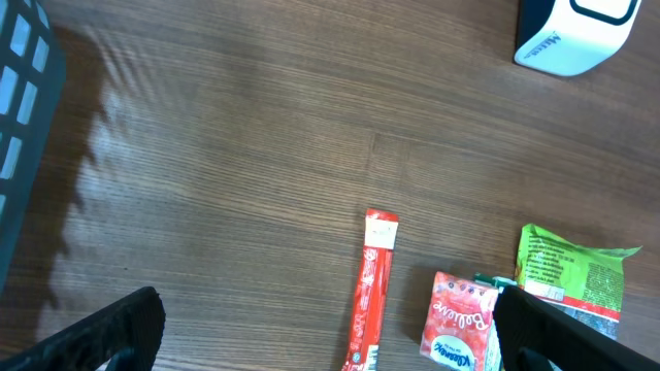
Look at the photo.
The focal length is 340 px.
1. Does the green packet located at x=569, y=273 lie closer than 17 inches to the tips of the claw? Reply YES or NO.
YES.
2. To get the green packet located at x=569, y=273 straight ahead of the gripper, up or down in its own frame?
Down.
